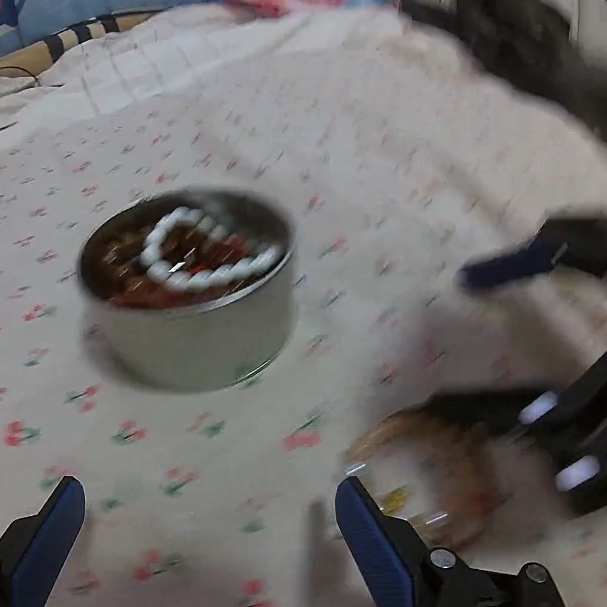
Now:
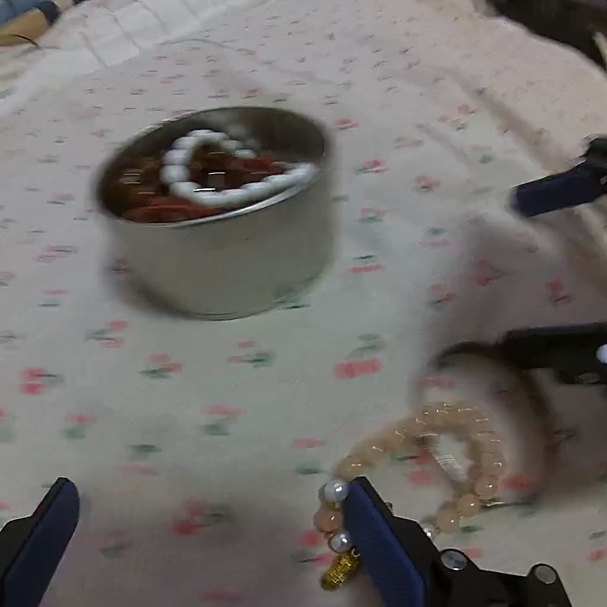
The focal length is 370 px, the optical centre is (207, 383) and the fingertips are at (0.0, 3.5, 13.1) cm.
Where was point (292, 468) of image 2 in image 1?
[243, 526]
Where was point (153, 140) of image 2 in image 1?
[135, 215]
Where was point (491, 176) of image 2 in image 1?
[450, 255]
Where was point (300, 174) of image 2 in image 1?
[266, 261]
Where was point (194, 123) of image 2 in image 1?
[174, 201]
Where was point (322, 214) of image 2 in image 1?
[285, 297]
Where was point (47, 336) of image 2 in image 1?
[27, 393]
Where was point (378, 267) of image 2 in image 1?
[332, 347]
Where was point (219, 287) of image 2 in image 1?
[184, 365]
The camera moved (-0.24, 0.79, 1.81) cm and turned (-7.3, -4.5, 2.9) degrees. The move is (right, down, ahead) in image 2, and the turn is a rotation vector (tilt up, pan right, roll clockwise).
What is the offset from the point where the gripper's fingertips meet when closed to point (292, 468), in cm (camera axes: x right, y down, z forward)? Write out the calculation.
In image 1: (243, 526)
Lens distortion: too large to triangulate
Estimated depth ≈ 11.5 cm
Right of the camera ≈ 2.8 cm
Down from the camera ≈ 2.7 cm
Offset = (right, down, depth) - fingertips = (2.8, 2.7, 11.5) - (0.0, 3.5, 13.1) = (2.8, -0.8, -1.6) cm
Would closing now pinch that exact spot? maybe
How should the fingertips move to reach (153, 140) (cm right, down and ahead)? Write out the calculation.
In image 1: (135, 215)
Lens distortion: too large to triangulate
Estimated depth ≈ 14.8 cm
Right of the camera ≈ -2.6 cm
Down from the camera ≈ -11.6 cm
Offset = (right, down, depth) - fingertips = (-2.6, -11.6, 14.8) - (0.0, 3.5, 13.1) = (-2.6, -15.1, 1.7) cm
Would closing now pinch that exact spot? no
